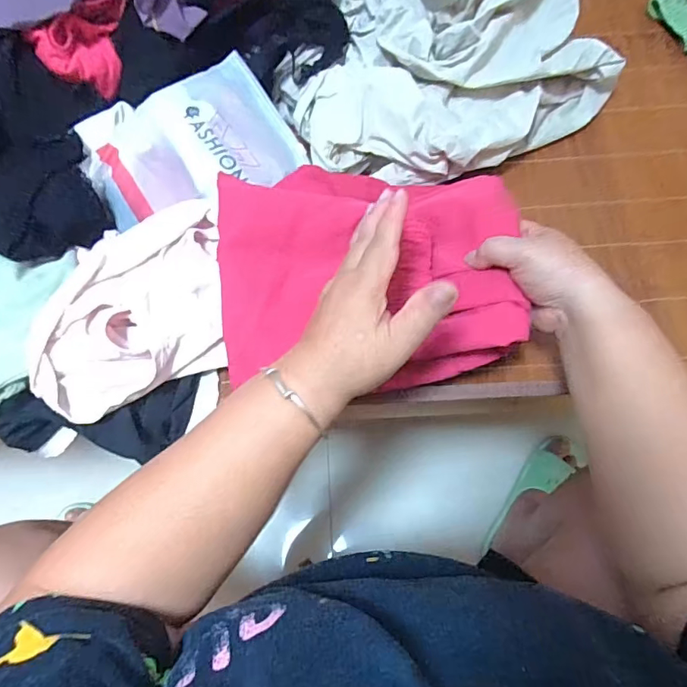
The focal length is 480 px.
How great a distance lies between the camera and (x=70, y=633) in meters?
0.230

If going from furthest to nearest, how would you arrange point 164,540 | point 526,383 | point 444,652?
1. point 526,383
2. point 164,540
3. point 444,652

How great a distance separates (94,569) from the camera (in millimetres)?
266

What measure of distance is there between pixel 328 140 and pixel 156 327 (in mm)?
252

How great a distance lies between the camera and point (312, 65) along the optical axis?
527 millimetres

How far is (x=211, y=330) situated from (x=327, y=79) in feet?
0.971

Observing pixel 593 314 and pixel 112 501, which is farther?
pixel 593 314

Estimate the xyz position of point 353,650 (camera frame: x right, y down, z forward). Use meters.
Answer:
(0.005, 0.141, 0.223)

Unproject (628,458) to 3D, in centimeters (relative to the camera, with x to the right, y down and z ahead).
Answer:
(19.0, 7.7, 32.2)

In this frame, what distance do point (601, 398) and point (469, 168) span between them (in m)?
0.278

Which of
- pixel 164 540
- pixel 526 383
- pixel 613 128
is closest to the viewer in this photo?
pixel 164 540

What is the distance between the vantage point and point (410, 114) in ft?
1.532

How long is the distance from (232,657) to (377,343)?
17.6 cm

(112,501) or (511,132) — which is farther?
(511,132)

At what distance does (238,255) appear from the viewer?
0.405 metres

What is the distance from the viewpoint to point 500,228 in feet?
1.347

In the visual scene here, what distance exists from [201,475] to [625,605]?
0.992 feet

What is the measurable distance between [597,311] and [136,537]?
0.323 metres

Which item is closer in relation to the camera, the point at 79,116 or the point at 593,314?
the point at 593,314

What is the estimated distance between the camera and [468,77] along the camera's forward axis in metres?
0.477

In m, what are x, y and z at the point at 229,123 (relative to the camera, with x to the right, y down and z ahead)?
(-0.113, -0.217, 0.478)

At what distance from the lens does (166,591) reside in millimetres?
269

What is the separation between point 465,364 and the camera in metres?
0.388
